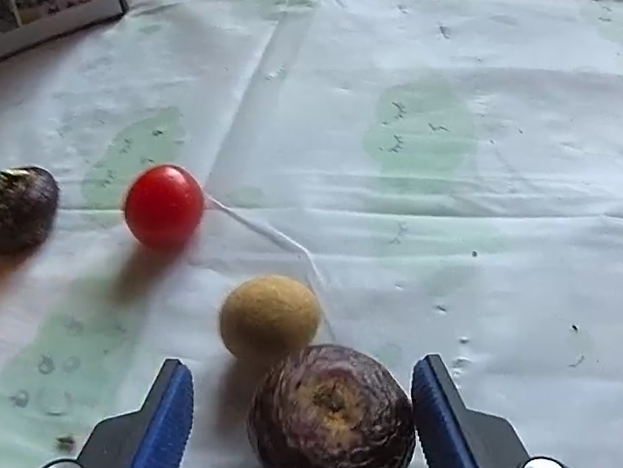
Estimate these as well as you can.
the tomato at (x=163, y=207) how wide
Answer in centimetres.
3.0 cm, roughly.
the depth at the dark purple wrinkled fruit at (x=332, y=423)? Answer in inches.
Maybe 4.2 in.
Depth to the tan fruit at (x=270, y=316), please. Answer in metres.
0.138 m.
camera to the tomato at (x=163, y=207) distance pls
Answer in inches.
It's 6.9 in away.
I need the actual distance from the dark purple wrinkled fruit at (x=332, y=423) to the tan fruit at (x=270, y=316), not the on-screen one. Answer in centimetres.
Around 3.9 cm.
